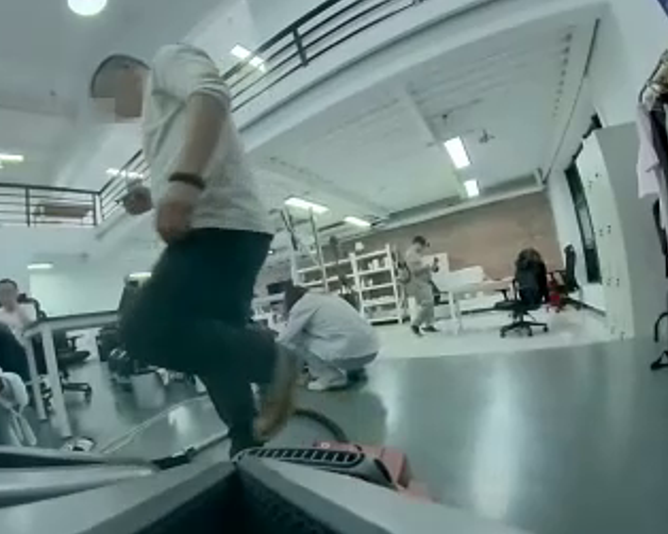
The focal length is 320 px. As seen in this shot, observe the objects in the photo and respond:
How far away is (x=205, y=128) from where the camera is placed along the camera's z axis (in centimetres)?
64.4

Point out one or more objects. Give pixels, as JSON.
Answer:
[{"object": "vacuum cleaner", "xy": [375, 464]}]

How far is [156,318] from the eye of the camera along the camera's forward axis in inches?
24.64

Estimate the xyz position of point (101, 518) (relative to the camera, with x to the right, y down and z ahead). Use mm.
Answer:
(-50, 58, 48)

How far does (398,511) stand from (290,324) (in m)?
2.046

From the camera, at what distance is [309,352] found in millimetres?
2060

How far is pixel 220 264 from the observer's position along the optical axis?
27.67 inches

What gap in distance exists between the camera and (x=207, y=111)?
0.656m

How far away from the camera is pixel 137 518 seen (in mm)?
52

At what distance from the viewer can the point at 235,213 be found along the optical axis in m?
0.726

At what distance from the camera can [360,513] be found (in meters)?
0.066

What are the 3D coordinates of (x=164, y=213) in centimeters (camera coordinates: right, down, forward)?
(-33.3, -11.4, 58.4)
